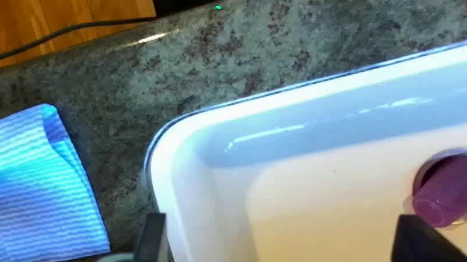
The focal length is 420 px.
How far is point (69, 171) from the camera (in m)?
0.44
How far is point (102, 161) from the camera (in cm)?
44.9
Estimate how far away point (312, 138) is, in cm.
61.0
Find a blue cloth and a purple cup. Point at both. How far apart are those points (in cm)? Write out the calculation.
Blue cloth: at (23, 190), depth: about 45.7 cm
Purple cup: at (456, 190), depth: about 57.5 cm
Offset in the image plane: about 53.9 cm
Depth offset = 57.5 - 45.7 = 11.8 cm
Distance = sqrt(offset in the image plane^2 + depth offset^2) = sqrt(53.9^2 + 11.8^2) = 55.2 cm
